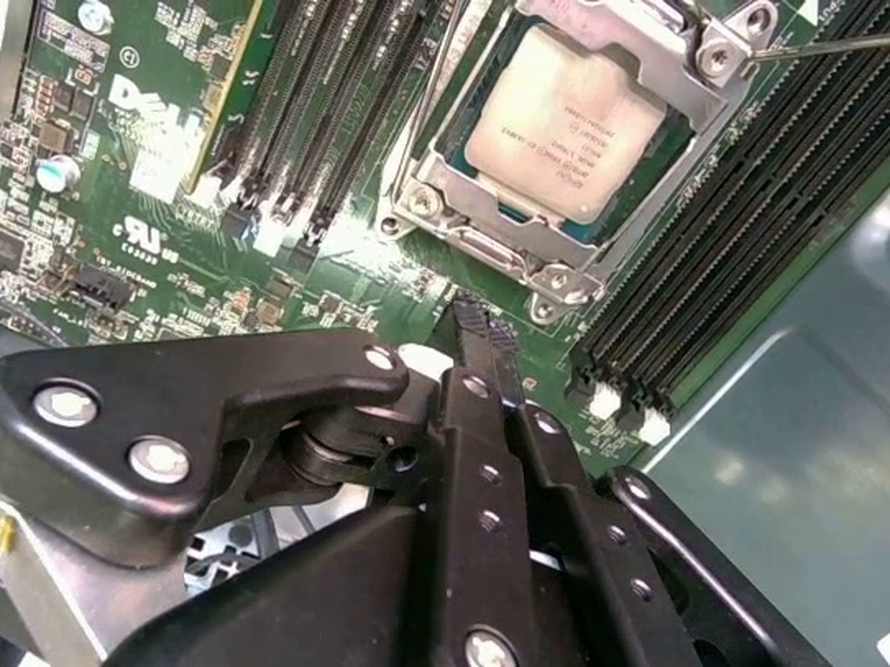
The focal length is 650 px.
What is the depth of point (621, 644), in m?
0.07
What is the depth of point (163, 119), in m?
0.18
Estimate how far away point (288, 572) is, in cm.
6.9
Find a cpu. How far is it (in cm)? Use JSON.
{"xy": [573, 125], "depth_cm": 17.2}
